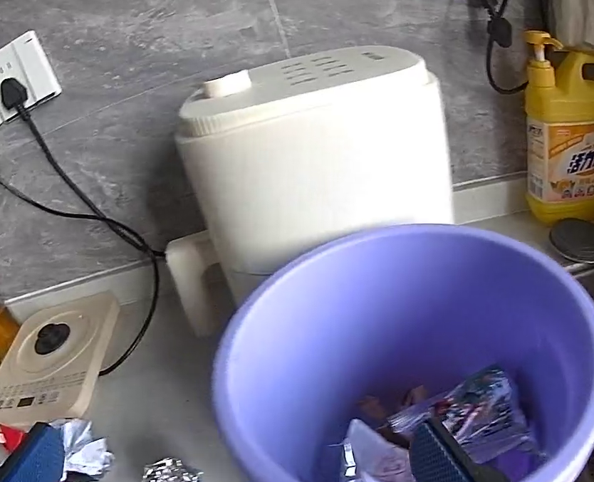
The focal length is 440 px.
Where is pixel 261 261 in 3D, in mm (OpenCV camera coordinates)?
(-26, 15, 313)

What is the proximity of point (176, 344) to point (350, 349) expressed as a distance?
25.5 cm

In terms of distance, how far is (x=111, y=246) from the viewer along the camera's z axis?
0.55 meters

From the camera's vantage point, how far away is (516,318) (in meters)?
0.24

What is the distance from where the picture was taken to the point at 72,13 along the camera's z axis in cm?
39.8

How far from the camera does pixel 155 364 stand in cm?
45.8

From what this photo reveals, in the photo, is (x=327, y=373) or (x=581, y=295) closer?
(x=581, y=295)

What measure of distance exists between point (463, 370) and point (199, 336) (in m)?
0.30

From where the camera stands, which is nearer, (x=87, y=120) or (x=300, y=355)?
(x=300, y=355)

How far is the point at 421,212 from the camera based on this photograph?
30.3 cm

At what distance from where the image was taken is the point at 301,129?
10.40 inches

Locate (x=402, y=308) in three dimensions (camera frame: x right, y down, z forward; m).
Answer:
(0.072, 0.044, 0.289)

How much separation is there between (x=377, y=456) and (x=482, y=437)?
72 millimetres

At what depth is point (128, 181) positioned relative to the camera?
508mm

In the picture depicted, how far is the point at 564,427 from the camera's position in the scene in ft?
0.56

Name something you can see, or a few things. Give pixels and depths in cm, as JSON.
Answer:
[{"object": "purple bucket", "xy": [413, 322], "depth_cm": 29.2}]

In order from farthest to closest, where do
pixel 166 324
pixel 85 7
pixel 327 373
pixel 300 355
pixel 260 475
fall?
pixel 166 324 > pixel 85 7 > pixel 327 373 > pixel 300 355 > pixel 260 475

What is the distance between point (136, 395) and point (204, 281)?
146 millimetres
